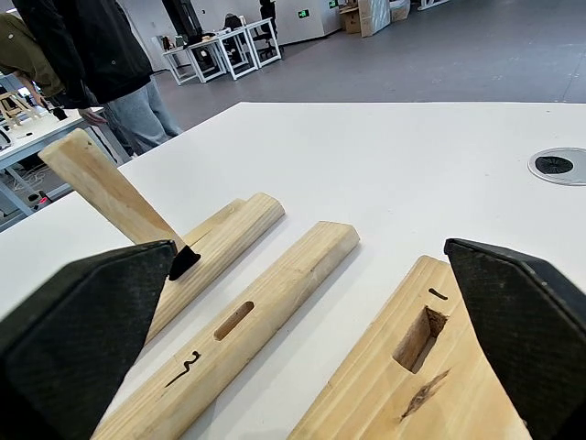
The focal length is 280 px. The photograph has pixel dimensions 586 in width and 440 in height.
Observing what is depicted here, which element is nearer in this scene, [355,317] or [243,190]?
[355,317]

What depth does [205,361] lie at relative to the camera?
17.2cm

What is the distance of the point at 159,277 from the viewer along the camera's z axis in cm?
8.9

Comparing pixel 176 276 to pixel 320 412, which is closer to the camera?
pixel 320 412

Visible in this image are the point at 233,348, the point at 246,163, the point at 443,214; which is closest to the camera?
the point at 233,348

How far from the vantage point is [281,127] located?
0.51 metres

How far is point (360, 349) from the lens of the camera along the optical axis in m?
0.15

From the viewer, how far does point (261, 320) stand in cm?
18.5

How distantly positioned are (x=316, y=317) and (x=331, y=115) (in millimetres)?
390

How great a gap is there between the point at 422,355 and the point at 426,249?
0.278 feet

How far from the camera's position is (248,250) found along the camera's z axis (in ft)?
0.91

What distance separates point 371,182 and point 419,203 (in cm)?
6.3

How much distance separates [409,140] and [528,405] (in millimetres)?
333

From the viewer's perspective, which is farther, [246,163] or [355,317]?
[246,163]

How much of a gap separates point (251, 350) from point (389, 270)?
11.4 centimetres

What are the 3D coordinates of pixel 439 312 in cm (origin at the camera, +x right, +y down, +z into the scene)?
(7.1, 4.2, 14.9)

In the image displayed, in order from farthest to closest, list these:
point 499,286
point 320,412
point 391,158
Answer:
point 391,158 → point 320,412 → point 499,286

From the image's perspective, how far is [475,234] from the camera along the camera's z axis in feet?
0.70

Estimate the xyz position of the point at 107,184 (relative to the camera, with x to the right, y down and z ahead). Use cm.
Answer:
(-12.9, -3.1, 18.2)

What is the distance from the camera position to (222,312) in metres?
0.20

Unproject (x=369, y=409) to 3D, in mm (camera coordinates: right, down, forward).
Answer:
(29, 79, 126)

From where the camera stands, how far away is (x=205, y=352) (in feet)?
0.58

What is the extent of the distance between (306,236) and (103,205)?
0.476 feet
